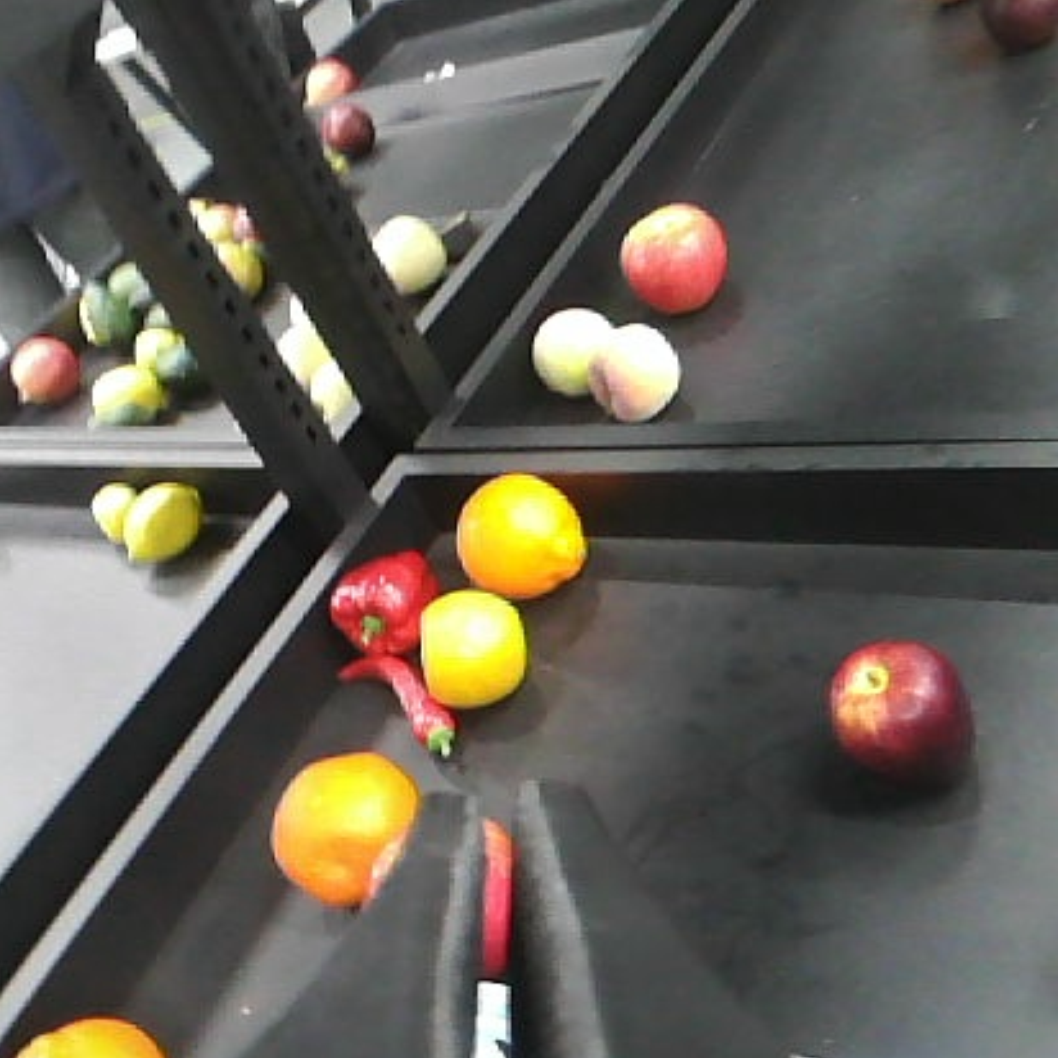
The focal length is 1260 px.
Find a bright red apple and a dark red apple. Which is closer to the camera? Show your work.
Bright red apple: pixel (671, 252), depth ~ 115.2 cm
Dark red apple: pixel (900, 707), depth ~ 67.8 cm
Depths: 67.8 < 115.2
Closer: dark red apple
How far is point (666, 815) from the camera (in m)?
0.789
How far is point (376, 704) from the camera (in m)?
0.980
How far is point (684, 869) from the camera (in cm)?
75.4
